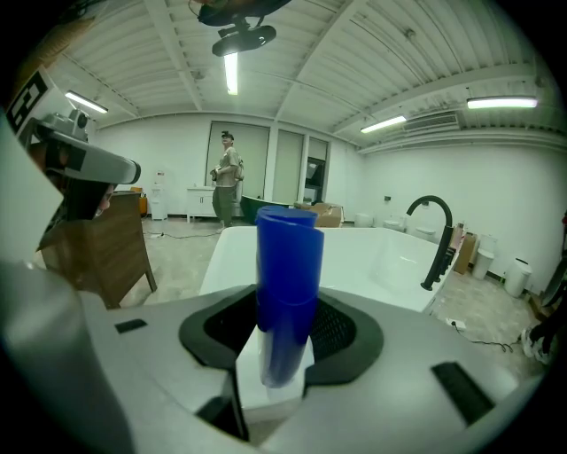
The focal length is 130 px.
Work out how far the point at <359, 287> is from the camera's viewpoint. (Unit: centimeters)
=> 95.0 cm
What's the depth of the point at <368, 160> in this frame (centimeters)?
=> 379.2 cm
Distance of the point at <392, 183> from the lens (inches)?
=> 120.3 in
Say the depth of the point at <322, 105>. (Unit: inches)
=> 92.4 in
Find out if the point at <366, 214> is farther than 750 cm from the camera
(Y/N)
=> N
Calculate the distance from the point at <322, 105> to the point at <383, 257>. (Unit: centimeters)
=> 320.5 cm
